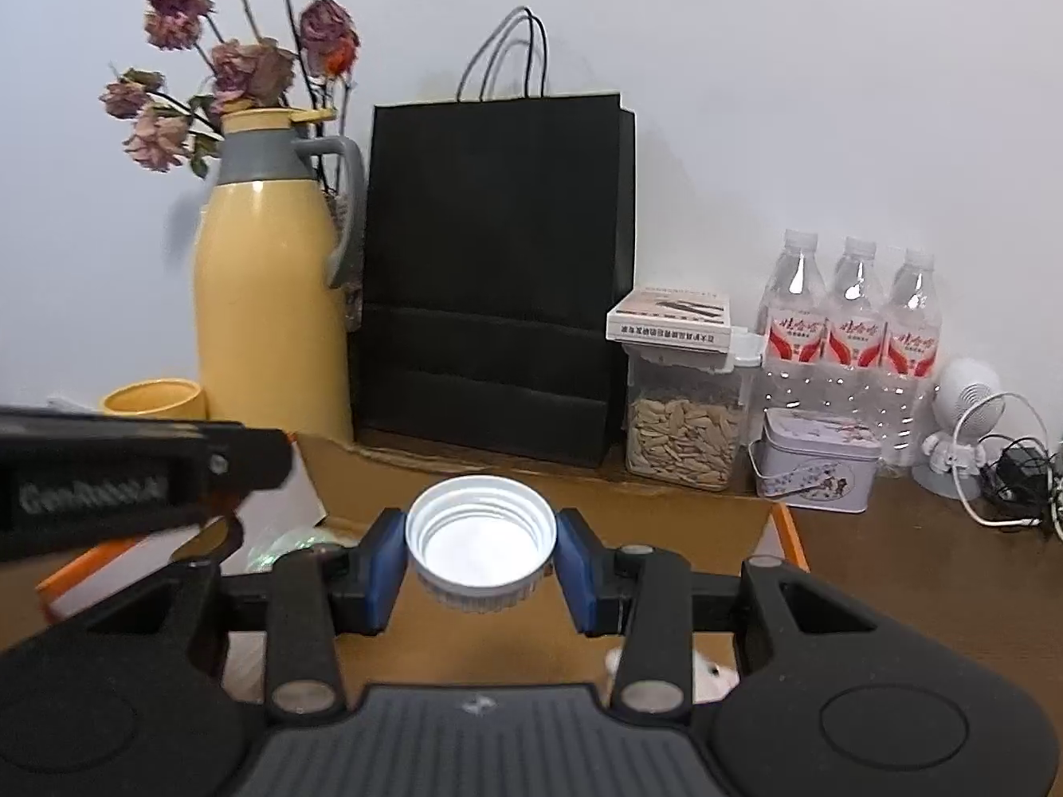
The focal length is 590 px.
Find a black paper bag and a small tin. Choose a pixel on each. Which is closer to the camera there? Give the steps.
Black paper bag: pixel (500, 226), depth ≈ 51.1 cm
Small tin: pixel (813, 461), depth ≈ 42.7 cm
Compare the depths: 42.7 < 51.1
Answer: small tin
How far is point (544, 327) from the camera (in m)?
0.511
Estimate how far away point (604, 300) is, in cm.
48.1
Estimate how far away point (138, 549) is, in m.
0.261
